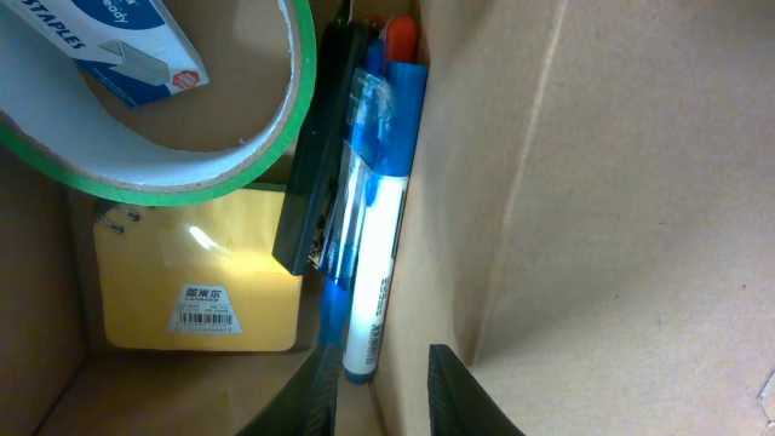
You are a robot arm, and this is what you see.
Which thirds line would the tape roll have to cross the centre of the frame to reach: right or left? right
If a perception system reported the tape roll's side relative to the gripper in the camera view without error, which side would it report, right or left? left
